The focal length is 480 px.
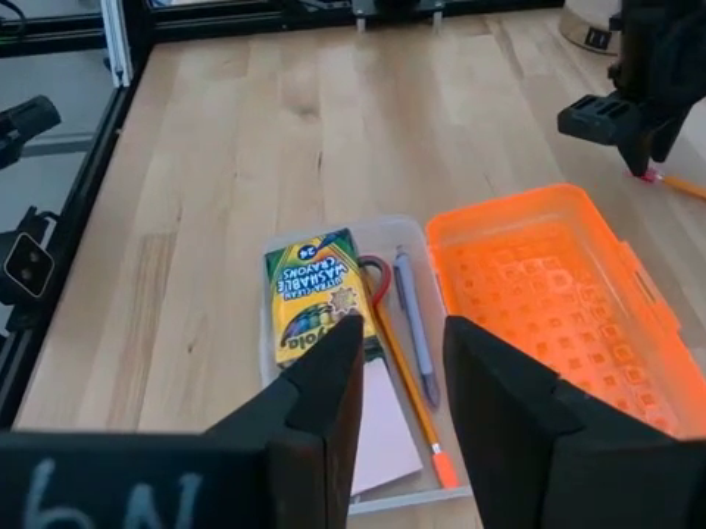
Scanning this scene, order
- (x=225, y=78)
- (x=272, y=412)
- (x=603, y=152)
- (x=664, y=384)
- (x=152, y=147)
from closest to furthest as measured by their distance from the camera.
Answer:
(x=272, y=412), (x=664, y=384), (x=603, y=152), (x=152, y=147), (x=225, y=78)

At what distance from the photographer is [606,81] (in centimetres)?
55.8

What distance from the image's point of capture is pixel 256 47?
662mm

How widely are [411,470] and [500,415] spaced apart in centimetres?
24.3

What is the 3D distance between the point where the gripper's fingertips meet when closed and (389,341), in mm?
256

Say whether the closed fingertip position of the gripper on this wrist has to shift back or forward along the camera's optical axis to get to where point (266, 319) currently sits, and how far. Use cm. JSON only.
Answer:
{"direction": "forward", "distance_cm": 26.6}

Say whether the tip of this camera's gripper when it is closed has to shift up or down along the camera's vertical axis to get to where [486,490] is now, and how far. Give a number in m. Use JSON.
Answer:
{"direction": "down", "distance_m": 0.020}

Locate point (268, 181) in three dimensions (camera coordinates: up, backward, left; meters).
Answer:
(0.085, -0.489, 0.087)

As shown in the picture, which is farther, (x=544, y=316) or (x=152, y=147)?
(x=152, y=147)

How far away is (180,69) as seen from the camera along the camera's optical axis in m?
0.639

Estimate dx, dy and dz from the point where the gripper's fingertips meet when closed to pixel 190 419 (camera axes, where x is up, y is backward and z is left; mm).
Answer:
(-93, -230, 128)

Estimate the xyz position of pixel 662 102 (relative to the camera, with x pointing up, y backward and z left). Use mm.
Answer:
(127, -365, -242)

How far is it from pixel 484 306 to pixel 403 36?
1.472ft

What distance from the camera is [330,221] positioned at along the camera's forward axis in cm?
44.9

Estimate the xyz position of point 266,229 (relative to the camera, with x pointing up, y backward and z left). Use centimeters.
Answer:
(3.2, -44.7, 8.0)

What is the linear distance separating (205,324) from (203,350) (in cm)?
2.4

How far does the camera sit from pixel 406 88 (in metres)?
0.576

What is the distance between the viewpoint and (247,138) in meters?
0.535

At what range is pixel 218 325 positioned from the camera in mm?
386

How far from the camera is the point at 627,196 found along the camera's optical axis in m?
0.444

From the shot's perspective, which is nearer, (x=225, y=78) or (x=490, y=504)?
(x=490, y=504)

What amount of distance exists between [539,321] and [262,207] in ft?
0.891

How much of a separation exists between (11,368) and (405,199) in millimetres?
361

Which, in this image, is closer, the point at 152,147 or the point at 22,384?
the point at 22,384

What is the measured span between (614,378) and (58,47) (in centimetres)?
80.6

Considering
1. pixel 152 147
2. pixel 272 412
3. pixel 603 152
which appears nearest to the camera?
pixel 272 412

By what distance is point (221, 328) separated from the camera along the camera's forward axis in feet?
1.261
